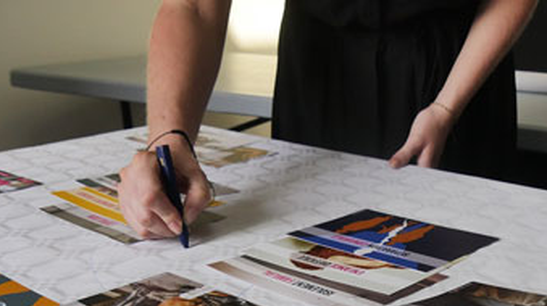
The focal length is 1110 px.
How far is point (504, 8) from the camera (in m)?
1.499
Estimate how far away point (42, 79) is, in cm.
238.5
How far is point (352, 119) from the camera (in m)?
1.603
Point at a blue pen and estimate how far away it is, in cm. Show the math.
Position in the image: (171, 189)
Edge pixels: (160, 145), (187, 245)
Apparent span = sqrt((187 - 160)^2 + (245 - 145)^2) = 104 px
Actual span ≈ 10.5 cm
Depth = focal length * actual span / apparent span = 1110 * 10.5 / 104 = 112.1 cm
